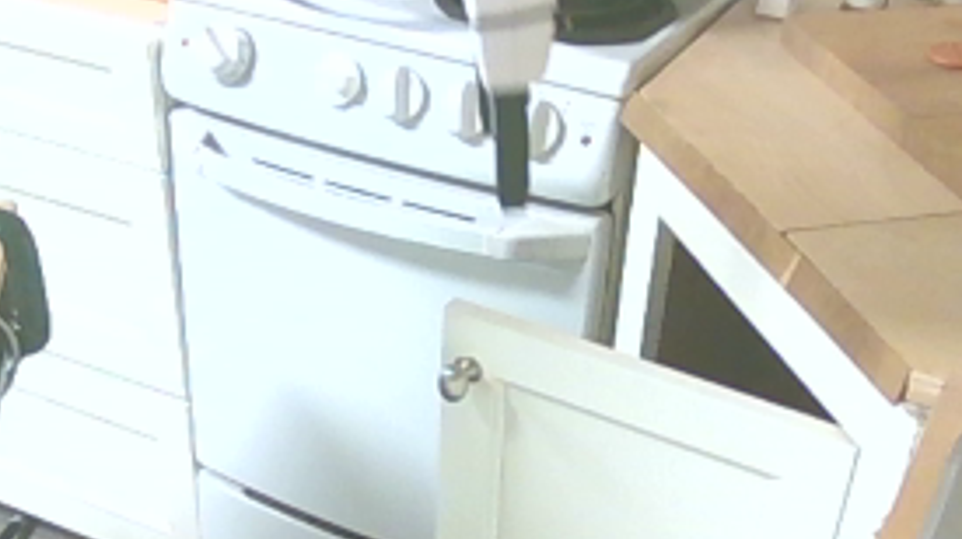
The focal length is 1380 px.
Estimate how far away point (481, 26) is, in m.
0.720
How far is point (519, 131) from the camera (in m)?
0.806
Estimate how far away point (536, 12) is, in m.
0.718
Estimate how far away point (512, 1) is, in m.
0.714
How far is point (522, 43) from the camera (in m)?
0.726
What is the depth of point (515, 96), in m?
0.787
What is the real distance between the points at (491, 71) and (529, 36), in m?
0.027
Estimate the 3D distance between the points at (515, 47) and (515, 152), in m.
0.097
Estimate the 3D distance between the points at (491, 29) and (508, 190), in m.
0.134
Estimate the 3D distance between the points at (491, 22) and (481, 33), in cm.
0.8
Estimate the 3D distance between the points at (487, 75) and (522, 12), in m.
0.039
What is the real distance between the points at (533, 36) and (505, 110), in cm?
7.3
